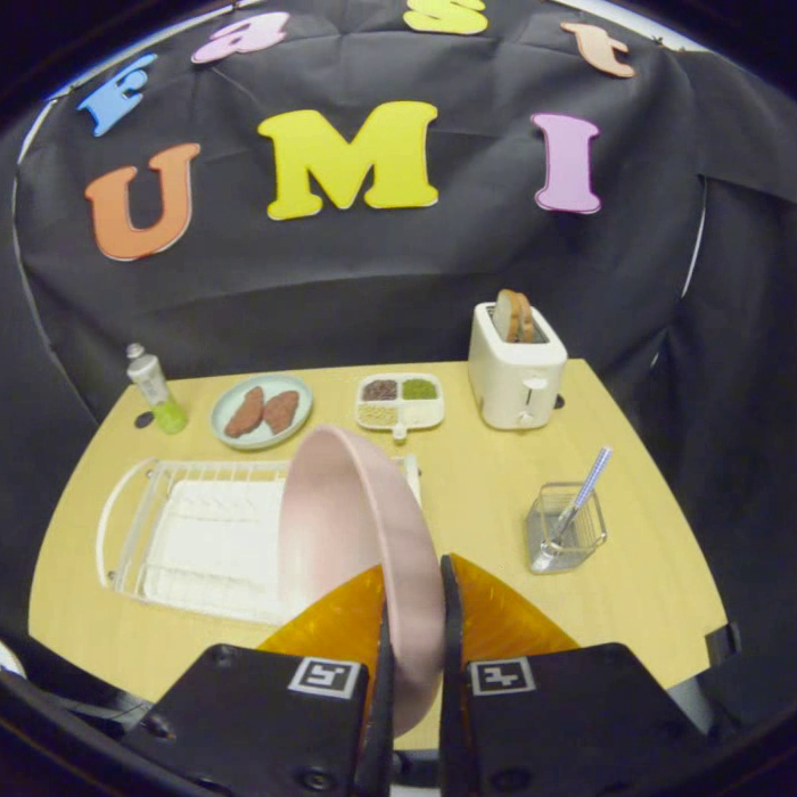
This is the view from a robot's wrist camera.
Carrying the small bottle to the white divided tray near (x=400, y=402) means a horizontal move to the right in the frame.
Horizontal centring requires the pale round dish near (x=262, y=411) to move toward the right.
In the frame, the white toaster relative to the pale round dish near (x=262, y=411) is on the right.
